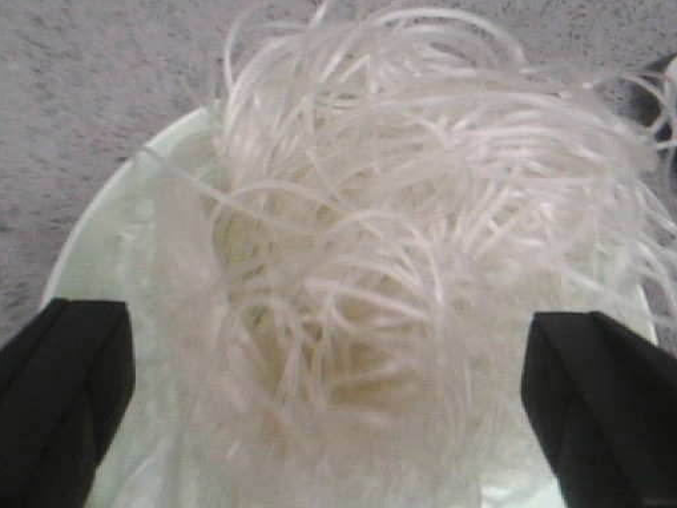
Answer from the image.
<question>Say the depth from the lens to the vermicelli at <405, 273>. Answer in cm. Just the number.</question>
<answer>14.4</answer>
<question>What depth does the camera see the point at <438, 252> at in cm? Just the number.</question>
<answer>14.6</answer>
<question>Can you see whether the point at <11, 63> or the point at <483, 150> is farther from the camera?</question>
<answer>point at <11, 63></answer>
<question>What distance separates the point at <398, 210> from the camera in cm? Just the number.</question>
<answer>14.9</answer>
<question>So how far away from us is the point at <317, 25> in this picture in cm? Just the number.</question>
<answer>24.2</answer>
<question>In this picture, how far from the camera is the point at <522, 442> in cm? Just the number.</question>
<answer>17.5</answer>
